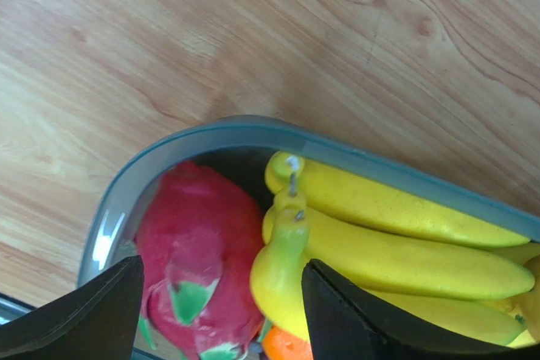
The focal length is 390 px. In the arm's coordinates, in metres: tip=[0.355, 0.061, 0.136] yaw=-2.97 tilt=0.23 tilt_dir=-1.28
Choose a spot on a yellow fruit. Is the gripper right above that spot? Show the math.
Yellow fruit: at (360, 201)
Where the gripper would land: (227, 128)
Gap right in the picture ≈ 0.074 m
Gap up in the picture ≈ -0.022 m
Picture right, in the arm's axes = (cos(yaw), sin(yaw)) = (cos(-2.97), sin(-2.97)) = (-0.985, -0.171)
Picture up, in the arm's axes = (-sin(yaw), cos(yaw)) = (0.171, -0.985)
Move = gap right × picture right + gap up × picture up = 0.074 × (-0.985, -0.171) + (-0.022) × (0.171, -0.985) = (-0.077, 0.009) m
Goal = tip + move = (0.355, 0.061) + (-0.077, 0.009) = (0.278, 0.070) m
Length of the move = √((-0.077)² + 0.009²) = 0.078 m
Lined up (within 0.02 m)? 0.078 ≥ 0.02, so no
